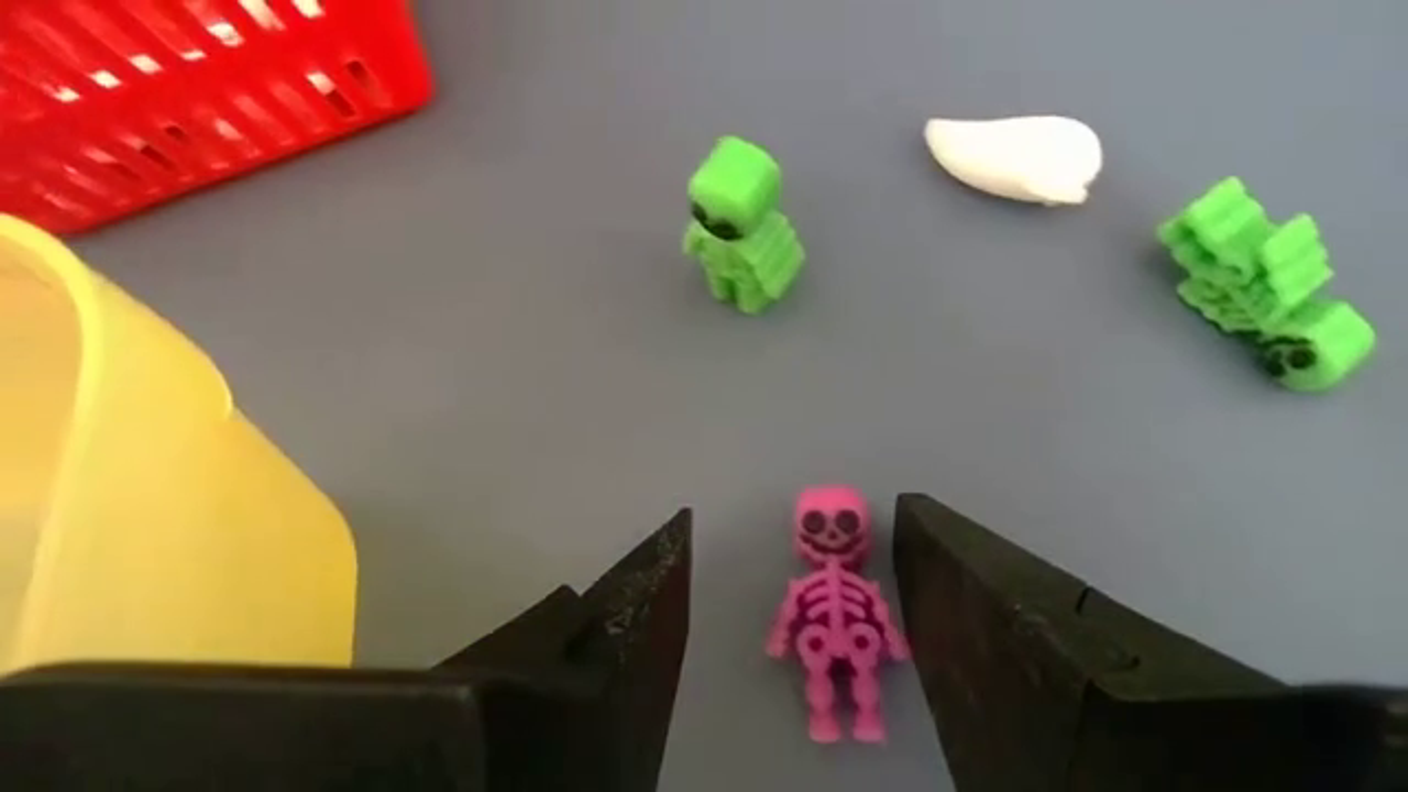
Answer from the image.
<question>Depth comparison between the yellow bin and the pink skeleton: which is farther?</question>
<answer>the pink skeleton</answer>
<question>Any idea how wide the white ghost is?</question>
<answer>1.5 centimetres</answer>
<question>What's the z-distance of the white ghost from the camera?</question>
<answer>12.3 centimetres</answer>
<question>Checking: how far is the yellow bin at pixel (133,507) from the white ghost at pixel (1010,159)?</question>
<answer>13.1 centimetres</answer>
